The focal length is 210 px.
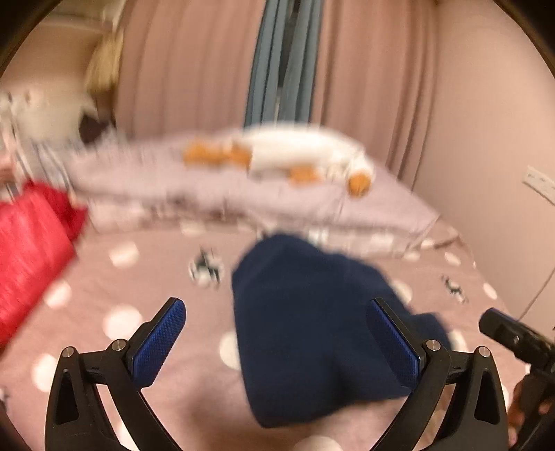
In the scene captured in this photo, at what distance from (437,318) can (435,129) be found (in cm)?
139.6

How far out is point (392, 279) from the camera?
38.3cm

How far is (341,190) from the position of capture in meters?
0.62

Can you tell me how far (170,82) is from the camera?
3.212 ft

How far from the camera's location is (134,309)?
0.832ft

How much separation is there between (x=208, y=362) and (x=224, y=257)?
0.683 ft

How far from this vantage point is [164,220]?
46.1cm

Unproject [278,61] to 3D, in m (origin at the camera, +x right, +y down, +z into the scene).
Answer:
(0.009, -1.055, 0.949)

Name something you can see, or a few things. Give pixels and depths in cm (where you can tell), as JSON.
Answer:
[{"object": "folded navy fleece garment", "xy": [312, 330], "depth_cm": 24.5}, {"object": "lilac duvet", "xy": [208, 187], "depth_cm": 54.7}, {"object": "red puffer jacket", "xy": [31, 250]}, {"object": "pink polka-dot bedsheet", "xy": [121, 323], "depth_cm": 22.7}]

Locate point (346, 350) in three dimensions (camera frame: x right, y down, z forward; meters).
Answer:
(0.084, 0.136, 0.222)

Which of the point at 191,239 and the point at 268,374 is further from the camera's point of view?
the point at 191,239

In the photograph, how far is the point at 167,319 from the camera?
88mm

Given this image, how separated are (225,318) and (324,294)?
5.64 inches

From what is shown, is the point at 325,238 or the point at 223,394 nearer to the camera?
the point at 223,394

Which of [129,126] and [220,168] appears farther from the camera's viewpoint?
[129,126]

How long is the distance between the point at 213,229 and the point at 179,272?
14.8 cm

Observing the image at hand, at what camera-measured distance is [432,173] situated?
1.10m

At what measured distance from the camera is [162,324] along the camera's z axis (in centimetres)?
8.3
